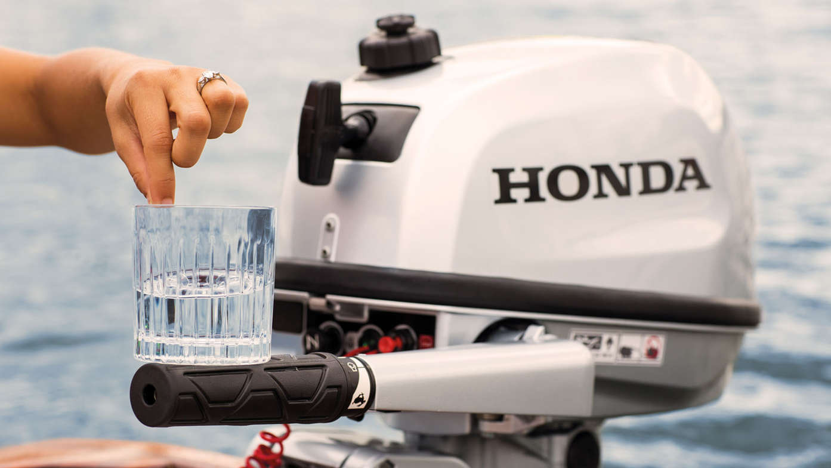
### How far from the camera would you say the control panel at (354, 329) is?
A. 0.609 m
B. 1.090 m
B

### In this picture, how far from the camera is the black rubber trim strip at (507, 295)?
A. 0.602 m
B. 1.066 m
B

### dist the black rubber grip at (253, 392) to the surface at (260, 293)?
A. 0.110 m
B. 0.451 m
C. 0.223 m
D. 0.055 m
D

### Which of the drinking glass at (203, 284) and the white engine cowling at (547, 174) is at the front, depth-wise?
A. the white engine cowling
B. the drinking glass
B

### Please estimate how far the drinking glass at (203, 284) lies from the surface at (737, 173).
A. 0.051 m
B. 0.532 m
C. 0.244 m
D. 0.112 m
B

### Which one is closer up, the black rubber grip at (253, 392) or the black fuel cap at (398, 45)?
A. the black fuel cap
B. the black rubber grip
B

